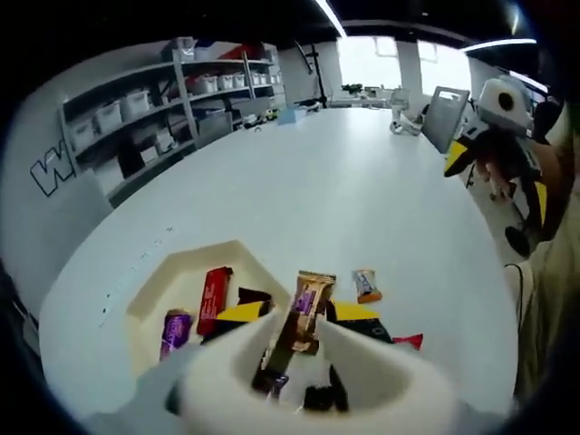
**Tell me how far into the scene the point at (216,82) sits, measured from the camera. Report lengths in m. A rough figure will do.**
approximately 2.1 meters

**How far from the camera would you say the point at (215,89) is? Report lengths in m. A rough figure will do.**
approximately 2.1 meters

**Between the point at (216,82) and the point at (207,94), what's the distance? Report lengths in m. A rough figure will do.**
approximately 0.3 meters

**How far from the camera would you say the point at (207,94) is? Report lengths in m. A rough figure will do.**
approximately 2.0 meters

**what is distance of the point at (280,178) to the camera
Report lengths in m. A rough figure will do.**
approximately 0.4 meters

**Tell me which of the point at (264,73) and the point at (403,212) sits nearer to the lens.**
the point at (403,212)

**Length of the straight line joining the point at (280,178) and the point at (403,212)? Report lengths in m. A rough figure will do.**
approximately 0.3 meters

